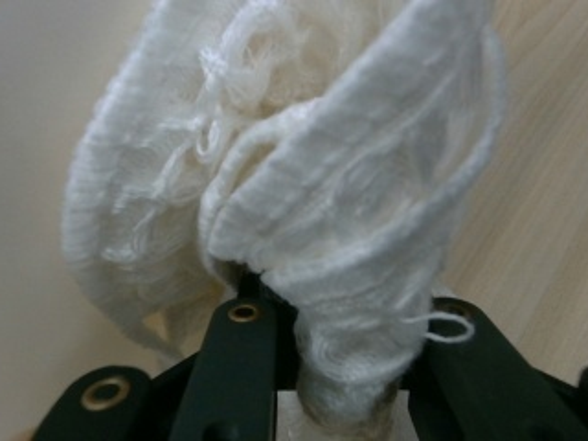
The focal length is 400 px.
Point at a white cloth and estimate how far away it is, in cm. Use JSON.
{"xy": [287, 184], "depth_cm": 6.1}
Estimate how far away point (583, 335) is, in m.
0.138
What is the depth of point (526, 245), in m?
0.156
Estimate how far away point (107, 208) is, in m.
0.080
